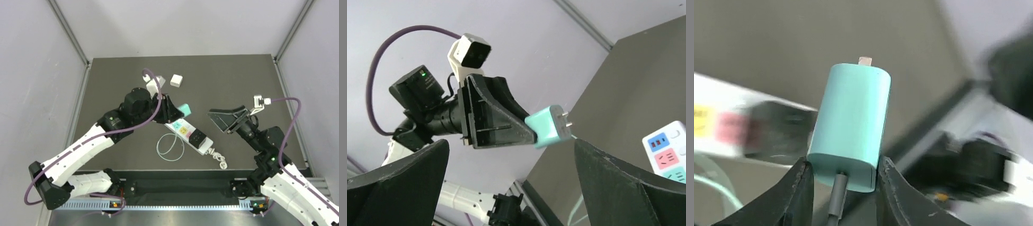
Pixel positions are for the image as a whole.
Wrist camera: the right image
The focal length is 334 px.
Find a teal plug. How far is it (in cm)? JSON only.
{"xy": [851, 125], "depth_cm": 12.6}
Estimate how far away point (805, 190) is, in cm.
11.1
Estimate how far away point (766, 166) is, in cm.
41.7
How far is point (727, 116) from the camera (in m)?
0.365
